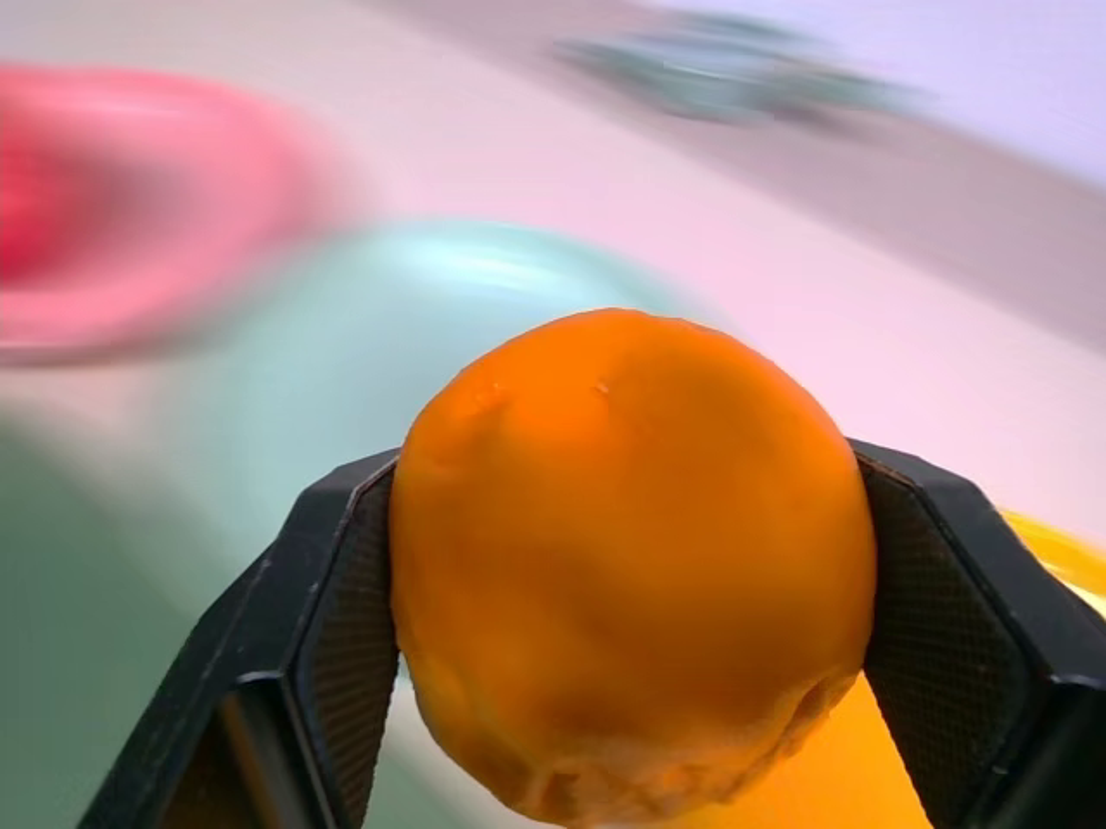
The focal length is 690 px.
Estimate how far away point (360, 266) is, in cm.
29.0
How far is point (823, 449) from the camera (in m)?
0.079
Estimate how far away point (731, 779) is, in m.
0.077
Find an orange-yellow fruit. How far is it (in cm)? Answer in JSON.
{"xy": [635, 543], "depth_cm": 7.0}
